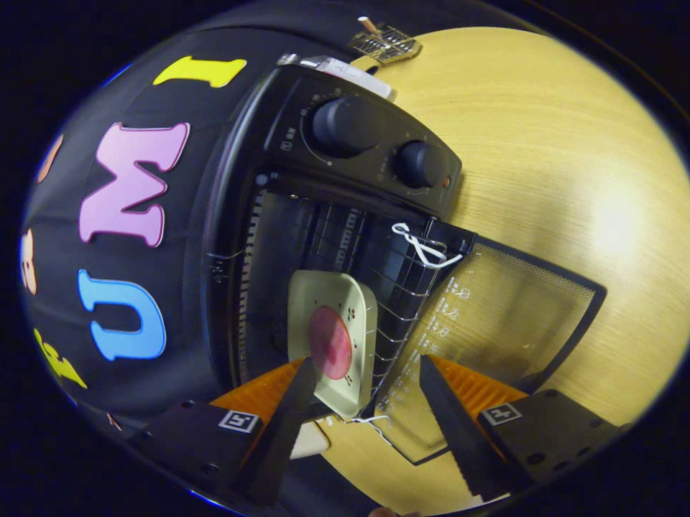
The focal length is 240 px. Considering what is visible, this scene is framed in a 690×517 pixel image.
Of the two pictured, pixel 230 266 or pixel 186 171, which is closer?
pixel 230 266

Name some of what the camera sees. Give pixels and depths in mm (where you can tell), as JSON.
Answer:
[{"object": "wire rack", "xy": [398, 287]}, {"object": "white cord", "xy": [422, 246]}, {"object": "black cloth wall", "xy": [182, 311], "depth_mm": 546}, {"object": "cream-coloured square plate", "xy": [305, 295], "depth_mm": 243}, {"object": "toaster oven", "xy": [326, 215]}, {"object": "pale wooden table", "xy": [563, 165]}]

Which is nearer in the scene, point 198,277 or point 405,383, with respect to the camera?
point 405,383

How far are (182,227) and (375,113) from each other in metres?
0.591

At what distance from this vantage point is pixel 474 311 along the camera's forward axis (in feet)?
0.593

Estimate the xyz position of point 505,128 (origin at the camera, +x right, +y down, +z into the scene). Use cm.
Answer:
(15.2, -15.0, 15.3)

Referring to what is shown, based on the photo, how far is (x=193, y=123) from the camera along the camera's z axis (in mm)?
413

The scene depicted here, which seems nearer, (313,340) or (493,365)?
(493,365)

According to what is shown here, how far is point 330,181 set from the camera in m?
0.120

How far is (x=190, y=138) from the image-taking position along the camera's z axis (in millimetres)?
429

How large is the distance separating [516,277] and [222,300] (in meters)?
0.207

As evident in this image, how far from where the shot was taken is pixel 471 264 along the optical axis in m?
0.188

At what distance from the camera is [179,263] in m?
0.518

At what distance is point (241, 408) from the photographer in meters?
0.075

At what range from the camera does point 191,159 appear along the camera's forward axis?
45.4cm

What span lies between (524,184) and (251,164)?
0.203 metres

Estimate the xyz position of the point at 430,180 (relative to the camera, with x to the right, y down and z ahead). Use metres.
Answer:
(0.054, -0.058, 0.137)

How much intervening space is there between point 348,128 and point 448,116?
0.194 metres
